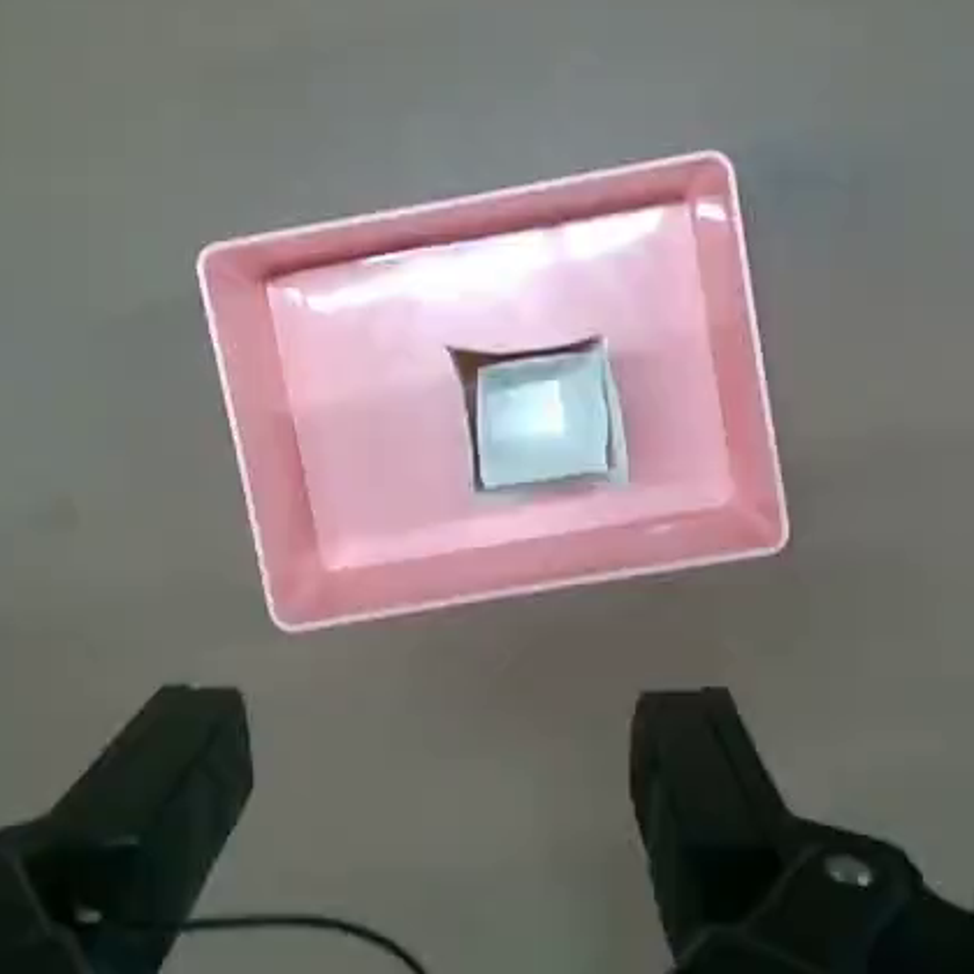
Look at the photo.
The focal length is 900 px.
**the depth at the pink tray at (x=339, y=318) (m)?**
0.630

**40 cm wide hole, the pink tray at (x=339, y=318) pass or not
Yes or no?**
yes

